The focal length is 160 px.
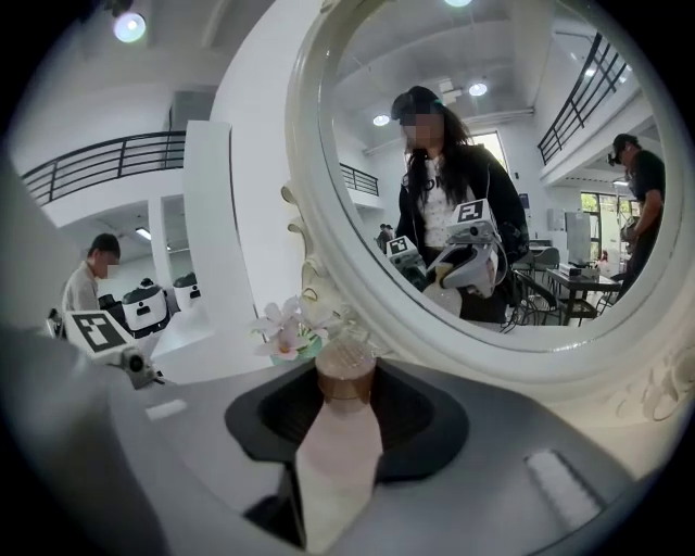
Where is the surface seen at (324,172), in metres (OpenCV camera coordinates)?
(-0.032, -0.138, 0.195)

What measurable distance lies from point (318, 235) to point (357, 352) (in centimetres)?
15.6

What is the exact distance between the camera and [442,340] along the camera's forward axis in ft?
0.468

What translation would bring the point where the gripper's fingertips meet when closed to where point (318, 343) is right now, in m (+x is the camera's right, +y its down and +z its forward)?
(-0.030, 0.032, 0.086)

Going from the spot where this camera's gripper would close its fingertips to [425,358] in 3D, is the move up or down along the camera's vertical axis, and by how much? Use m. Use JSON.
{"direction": "down", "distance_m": 0.033}

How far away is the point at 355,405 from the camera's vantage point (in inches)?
3.65

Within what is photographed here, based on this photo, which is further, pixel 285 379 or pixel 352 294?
pixel 352 294

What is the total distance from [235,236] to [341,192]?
0.786 m

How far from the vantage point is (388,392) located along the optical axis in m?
0.080

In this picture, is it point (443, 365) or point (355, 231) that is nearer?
point (443, 365)

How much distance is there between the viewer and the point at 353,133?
10.855ft

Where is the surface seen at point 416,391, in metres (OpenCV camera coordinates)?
(0.031, 0.052, 0.062)

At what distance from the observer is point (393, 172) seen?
3763 millimetres

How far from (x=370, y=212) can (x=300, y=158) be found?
441.9cm

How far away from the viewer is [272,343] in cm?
18.3

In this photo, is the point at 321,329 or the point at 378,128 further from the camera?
the point at 378,128

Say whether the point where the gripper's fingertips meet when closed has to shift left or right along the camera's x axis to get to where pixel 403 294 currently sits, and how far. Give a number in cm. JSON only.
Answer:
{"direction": "right", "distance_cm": 6.9}

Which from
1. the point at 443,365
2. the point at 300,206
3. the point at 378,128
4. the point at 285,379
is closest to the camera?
the point at 285,379

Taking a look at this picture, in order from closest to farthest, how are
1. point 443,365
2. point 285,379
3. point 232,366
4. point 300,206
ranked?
point 285,379, point 443,365, point 300,206, point 232,366

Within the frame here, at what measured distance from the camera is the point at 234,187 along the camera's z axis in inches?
27.07

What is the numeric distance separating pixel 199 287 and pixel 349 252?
0.833 meters

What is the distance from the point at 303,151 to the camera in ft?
0.610

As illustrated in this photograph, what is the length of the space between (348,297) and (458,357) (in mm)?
139

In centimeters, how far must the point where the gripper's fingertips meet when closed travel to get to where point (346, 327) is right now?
12.2

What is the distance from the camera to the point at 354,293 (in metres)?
0.192

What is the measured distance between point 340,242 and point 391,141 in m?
4.872

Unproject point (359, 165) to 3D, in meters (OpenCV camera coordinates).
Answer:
(0.305, -2.853, 3.774)
